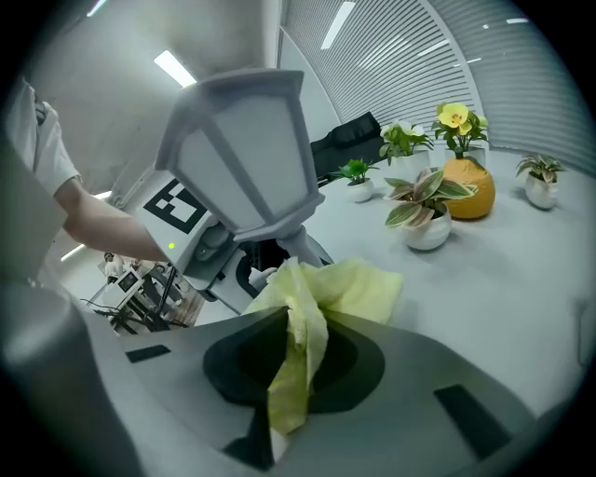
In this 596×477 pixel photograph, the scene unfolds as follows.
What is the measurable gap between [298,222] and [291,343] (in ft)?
0.237

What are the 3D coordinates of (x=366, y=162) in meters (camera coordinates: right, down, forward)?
(0.437, -0.465, 0.762)

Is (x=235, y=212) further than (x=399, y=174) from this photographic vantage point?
No

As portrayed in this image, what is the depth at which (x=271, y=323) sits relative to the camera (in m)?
0.062

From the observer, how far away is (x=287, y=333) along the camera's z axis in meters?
0.073

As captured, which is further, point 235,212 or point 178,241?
point 178,241

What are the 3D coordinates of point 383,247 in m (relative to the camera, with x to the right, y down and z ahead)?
(0.114, 0.014, 0.167)

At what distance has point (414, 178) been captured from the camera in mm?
251

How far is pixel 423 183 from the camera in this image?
0.102 metres

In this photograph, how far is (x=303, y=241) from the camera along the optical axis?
0.105m

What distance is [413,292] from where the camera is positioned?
10.4 centimetres

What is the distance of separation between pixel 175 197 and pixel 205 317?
8.72 inches

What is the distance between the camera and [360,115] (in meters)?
0.791

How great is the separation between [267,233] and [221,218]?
0.111 ft

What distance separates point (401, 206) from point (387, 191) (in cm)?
22.9

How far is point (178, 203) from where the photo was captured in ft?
0.382

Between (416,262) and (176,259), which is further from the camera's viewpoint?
(416,262)

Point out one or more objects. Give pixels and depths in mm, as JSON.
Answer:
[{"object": "lamp", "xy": [242, 158], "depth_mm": 52}, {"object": "cloth", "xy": [308, 317], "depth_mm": 66}]
